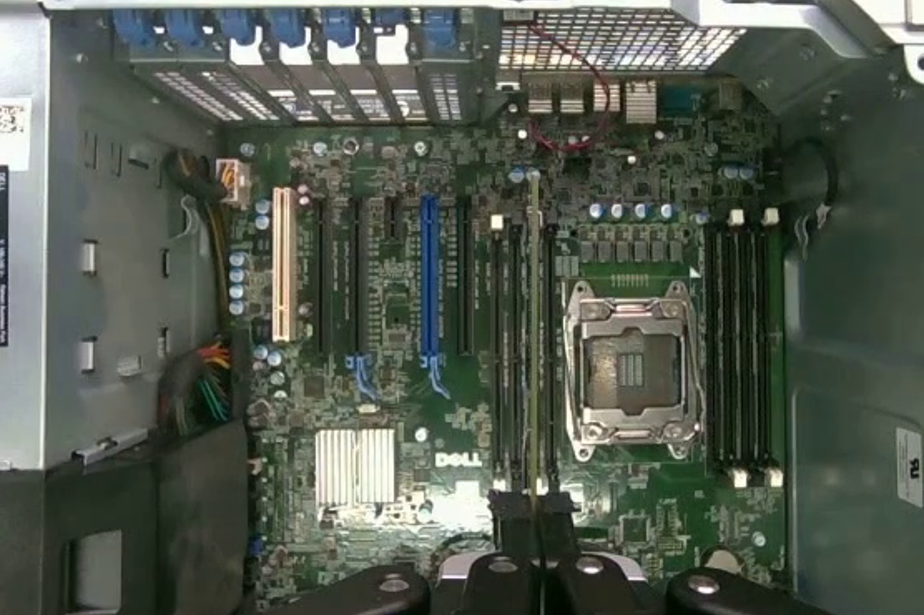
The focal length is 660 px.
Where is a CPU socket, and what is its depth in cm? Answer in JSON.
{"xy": [632, 386], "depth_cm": 37.7}
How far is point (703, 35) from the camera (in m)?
0.30
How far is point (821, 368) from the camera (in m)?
0.35
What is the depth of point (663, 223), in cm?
38.3
